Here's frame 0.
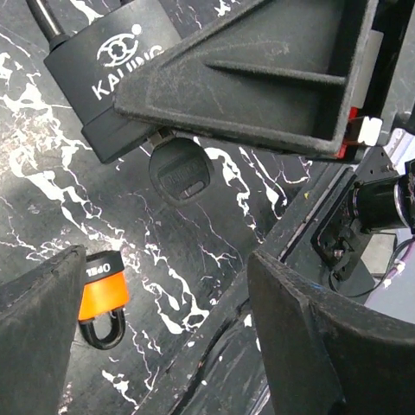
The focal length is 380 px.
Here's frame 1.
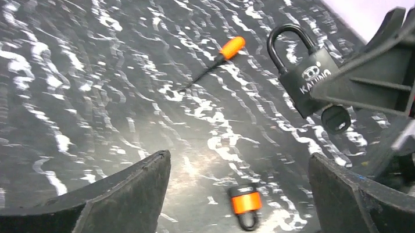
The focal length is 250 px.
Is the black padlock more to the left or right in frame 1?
right
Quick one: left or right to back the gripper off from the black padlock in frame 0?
right
